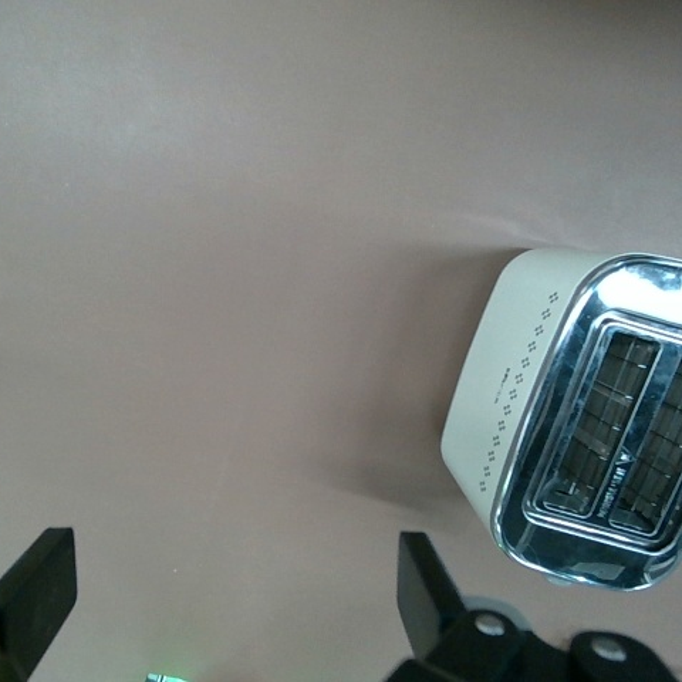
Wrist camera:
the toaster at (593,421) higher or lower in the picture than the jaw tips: higher
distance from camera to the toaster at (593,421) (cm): 42
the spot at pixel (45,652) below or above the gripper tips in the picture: below
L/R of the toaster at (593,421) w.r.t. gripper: right
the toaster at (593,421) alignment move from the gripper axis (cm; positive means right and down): [26, 3]
